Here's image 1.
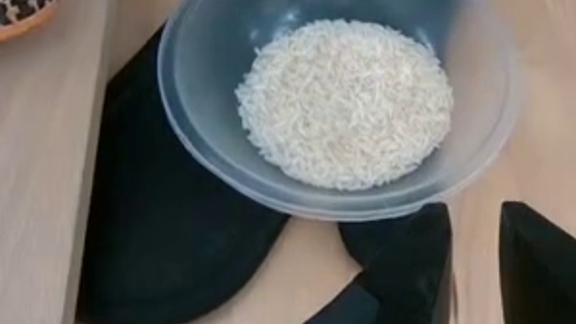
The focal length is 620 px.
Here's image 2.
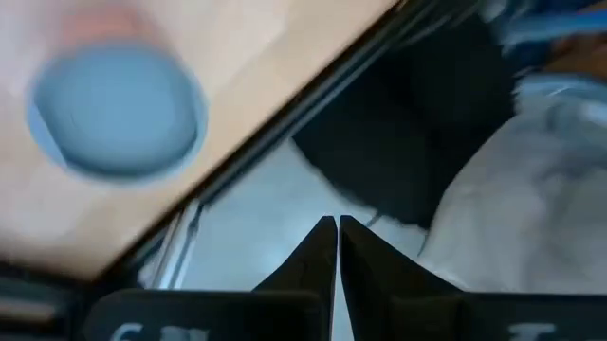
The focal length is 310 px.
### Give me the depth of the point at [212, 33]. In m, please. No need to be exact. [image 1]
Close to 0.30m.

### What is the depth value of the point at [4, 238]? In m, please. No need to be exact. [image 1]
Maybe 0.26m.

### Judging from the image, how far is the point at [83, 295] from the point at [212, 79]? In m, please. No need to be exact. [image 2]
About 0.21m.

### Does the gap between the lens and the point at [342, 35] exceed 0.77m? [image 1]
no

